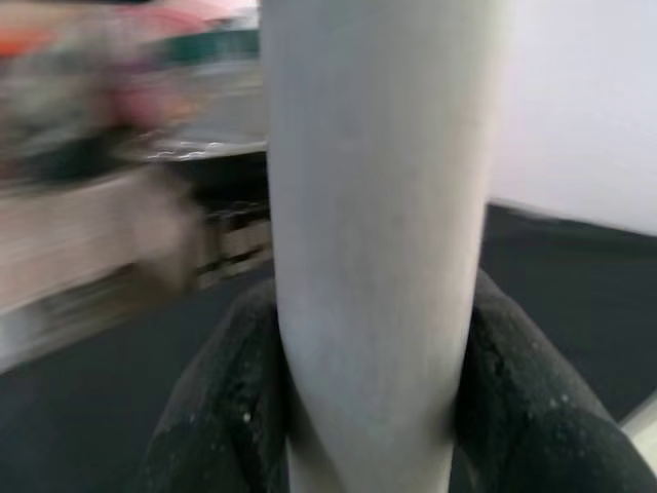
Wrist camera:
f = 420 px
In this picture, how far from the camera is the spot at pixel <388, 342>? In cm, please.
roughly 6.0 cm
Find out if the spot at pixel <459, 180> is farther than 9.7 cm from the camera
no
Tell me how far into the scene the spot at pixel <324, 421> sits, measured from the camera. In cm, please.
roughly 6.8 cm
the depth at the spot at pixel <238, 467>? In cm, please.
roughly 5.9 cm
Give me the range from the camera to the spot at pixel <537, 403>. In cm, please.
roughly 5.7 cm
